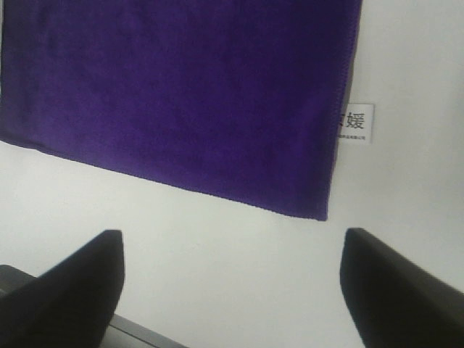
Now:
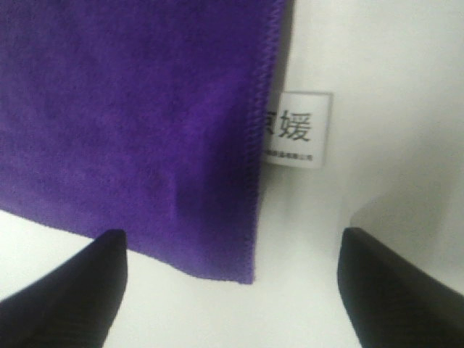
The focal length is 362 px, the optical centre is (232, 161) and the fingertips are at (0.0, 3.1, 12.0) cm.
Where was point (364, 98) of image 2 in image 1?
[390, 106]
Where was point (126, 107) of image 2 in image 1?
[256, 112]
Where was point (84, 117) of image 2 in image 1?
[231, 120]
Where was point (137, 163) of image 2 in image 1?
[258, 145]
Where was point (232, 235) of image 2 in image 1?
[316, 187]
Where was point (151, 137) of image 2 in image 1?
[269, 129]
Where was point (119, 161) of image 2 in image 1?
[247, 144]
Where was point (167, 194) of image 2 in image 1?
[276, 164]
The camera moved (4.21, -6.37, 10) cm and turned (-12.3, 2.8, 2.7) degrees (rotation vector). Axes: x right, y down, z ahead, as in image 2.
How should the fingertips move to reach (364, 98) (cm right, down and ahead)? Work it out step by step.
In image 1: (390, 106)
Lens distortion: small
Corrected for the turn = (390, 106) rotated by (12.3, -2.8, -2.7) degrees = (373, 17)
Parallax in y = 17 - 98 = -81 px
Pixels from centre = 17 - 161 = -144 px
Depth = (focal length * move down - pixels from centre * move ahead) / parallax = (362 * (-6.37) - (-144) * 10) / (-81) = (-2305.94 - (-1440)) / (-81) = -865.94 / (-81) = 10.7 cm
Right of the camera = (x - centre x) * depth / focal length = (364 - 232) * 10.7 / 362 = 3.9 cm
Down from the camera = (y - centre y) * depth / focal length = (98 - 161) * 10.7 / 362 = -1.9 cm
Offset = (right, down, depth) - fingertips = (3.9, -1.9, 10.7) - (0.0, 3.1, 12.0) = (3.9, -5.0, -1.3) cm
Would closing now pinch that exact spot? no
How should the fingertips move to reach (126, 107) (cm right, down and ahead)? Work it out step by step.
In image 1: (256, 112)
Lens distortion: small
Corrected for the turn = (256, 112) rotated by (12.3, -2.8, -2.7) degrees = (235, 29)
Parallax in x = 235 - 126 = 109 px
Pixels from centre = 235 - 232 = 3 px
Depth = (focal length * move right - pixels from centre * move ahead) / parallax = (362 * 4.21 - 3 * 10) / 109 = (1524.02 - 30) / 109 = 1494.02 / 109 = 13.7 cm
Right of the camera = (x - centre x) * depth / focal length = (126 - 232) * 13.7 / 362 = -4.0 cm
Down from the camera = (y - centre y) * depth / focal length = (107 - 161) * 13.7 / 362 = -2.0 cm
Offset = (right, down, depth) - fingertips = (-4.0, -2.0, 13.7) - (0.0, 3.1, 12.0) = (-4.0, -5.1, 1.7) cm
Would closing now pinch that exact spot? no
